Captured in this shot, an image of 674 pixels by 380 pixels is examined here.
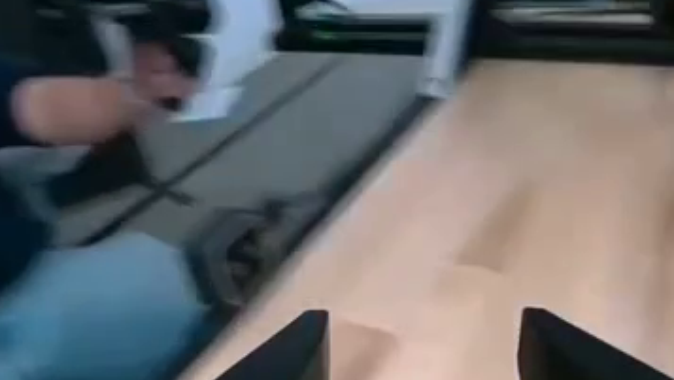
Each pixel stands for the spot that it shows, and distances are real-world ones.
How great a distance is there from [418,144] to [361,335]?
0.233 metres

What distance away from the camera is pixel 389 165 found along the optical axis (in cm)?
50.8

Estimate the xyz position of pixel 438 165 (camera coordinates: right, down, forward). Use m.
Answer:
(0.083, -0.020, 0.494)

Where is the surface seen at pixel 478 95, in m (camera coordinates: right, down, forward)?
(0.140, -0.092, 0.599)

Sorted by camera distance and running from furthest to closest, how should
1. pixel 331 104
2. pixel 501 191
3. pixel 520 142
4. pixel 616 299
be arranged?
pixel 331 104
pixel 520 142
pixel 501 191
pixel 616 299

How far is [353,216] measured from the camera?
451 millimetres

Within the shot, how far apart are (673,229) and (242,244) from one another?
10.65 inches

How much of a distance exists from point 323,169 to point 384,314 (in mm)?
195

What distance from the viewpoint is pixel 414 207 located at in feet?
1.468

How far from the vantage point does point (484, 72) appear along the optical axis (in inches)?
25.54

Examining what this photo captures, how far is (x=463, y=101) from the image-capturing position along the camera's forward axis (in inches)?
23.45

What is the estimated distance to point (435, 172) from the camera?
48.6cm

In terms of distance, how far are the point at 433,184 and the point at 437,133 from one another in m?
0.089

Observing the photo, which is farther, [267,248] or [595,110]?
[595,110]

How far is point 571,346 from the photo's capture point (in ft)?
0.276

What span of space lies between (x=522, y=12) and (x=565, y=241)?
373mm

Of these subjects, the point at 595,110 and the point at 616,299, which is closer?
the point at 616,299

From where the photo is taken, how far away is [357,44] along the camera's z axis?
2.497 feet

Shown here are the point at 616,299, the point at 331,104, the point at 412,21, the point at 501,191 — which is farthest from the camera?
the point at 412,21

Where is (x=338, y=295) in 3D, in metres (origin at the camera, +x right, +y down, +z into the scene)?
(0.002, 0.066, 0.375)

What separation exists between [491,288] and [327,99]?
35.3 cm

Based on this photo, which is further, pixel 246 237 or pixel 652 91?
pixel 652 91

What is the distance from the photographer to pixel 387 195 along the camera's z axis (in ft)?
1.531
